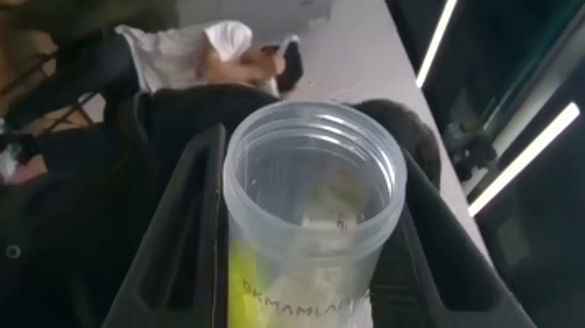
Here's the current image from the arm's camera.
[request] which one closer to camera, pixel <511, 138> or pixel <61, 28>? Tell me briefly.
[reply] Looking at pixel <511, 138> and pixel <61, 28>, the camera sits closer to pixel <61, 28>.
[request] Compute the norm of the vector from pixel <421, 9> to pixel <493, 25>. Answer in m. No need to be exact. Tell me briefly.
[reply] Between pixel <421, 9> and pixel <493, 25>, the distance is 1.0 metres.
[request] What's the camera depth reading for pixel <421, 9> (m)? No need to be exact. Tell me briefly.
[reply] Seen from the camera, pixel <421, 9> lies at a depth of 5.5 metres.
